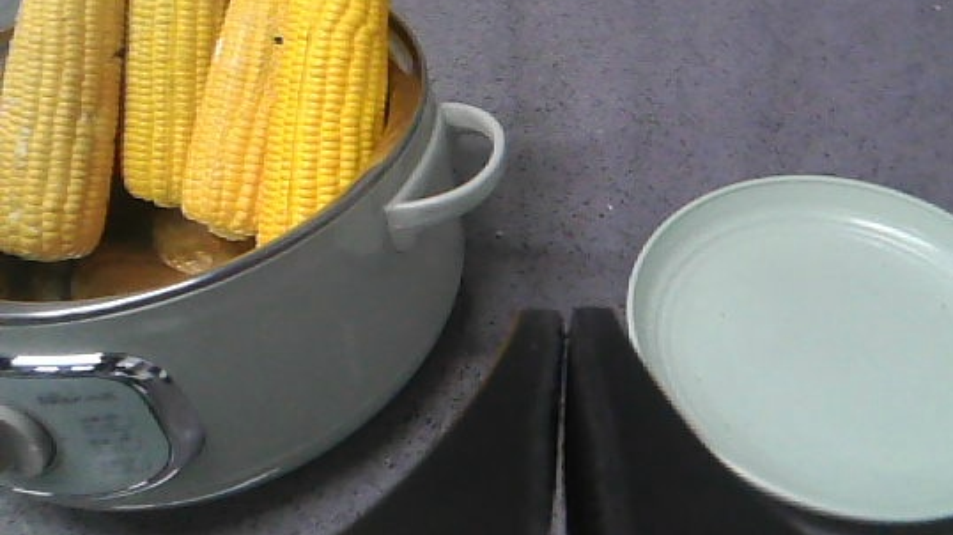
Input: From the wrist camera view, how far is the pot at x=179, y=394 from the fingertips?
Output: Close to 0.243 m.
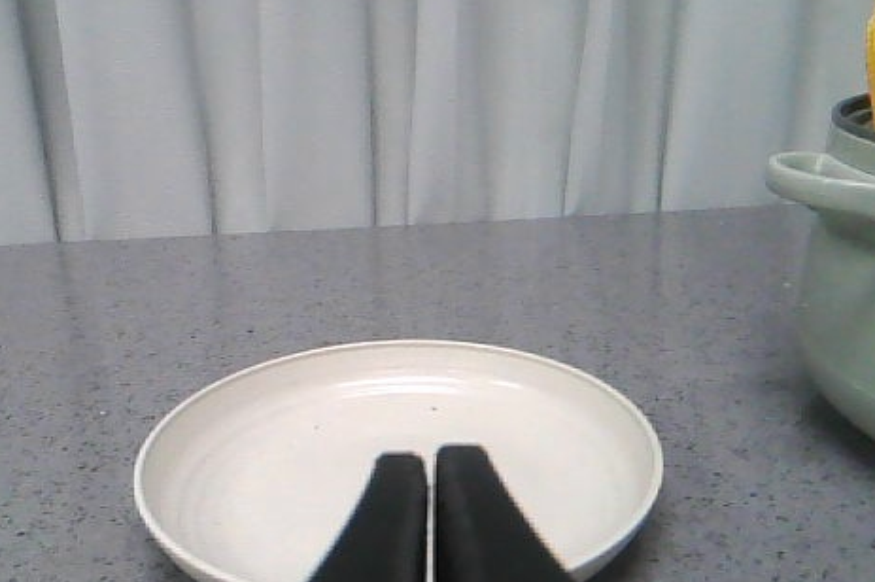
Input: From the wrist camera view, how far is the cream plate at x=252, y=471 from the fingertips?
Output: Close to 0.278 m.
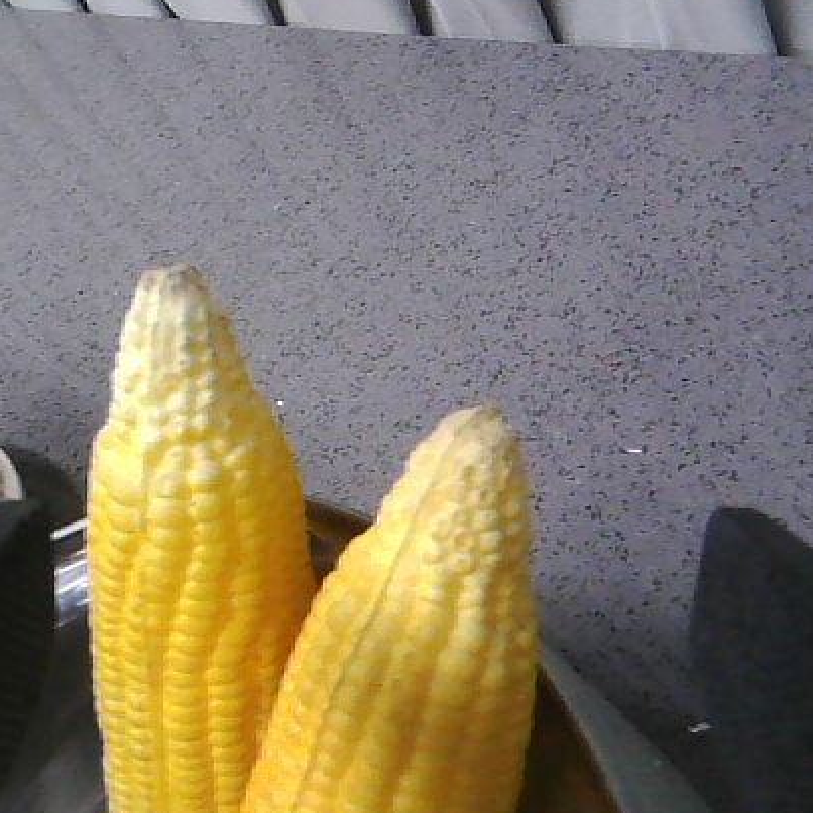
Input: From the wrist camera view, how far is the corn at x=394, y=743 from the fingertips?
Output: Close to 0.049 m.
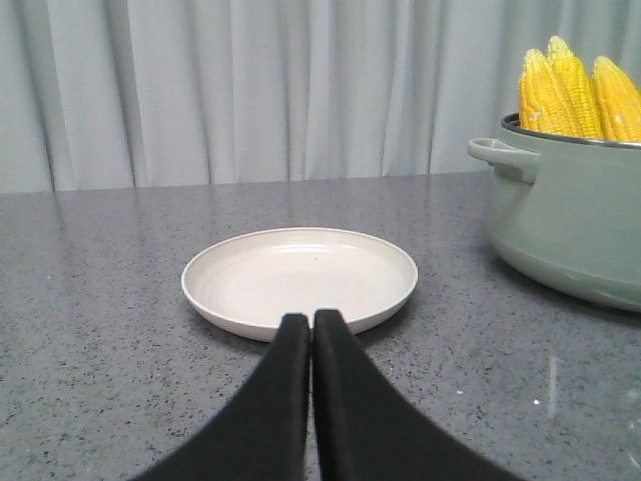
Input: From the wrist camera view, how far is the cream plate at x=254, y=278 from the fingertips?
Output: Close to 0.338 m.
